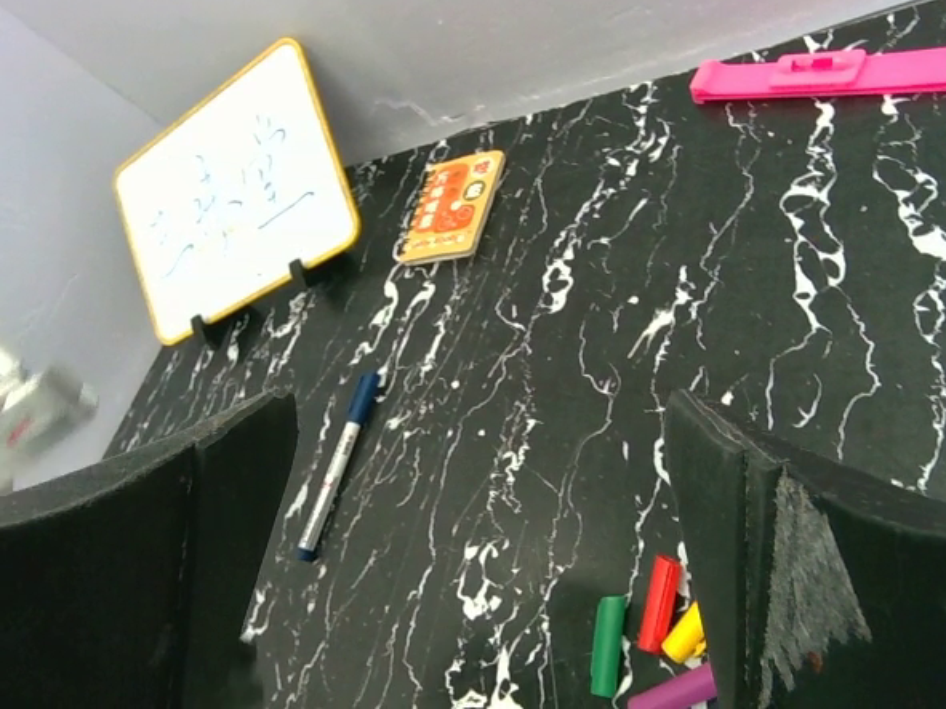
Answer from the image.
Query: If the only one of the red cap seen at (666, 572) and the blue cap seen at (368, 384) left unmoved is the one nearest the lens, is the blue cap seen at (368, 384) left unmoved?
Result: no
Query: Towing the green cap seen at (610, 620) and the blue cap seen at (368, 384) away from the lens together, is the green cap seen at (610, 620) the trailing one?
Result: yes
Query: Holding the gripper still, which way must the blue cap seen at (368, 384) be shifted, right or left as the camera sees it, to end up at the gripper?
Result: right
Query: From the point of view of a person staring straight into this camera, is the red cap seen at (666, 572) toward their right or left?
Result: left
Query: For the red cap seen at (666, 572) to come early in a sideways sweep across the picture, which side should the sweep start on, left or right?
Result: right
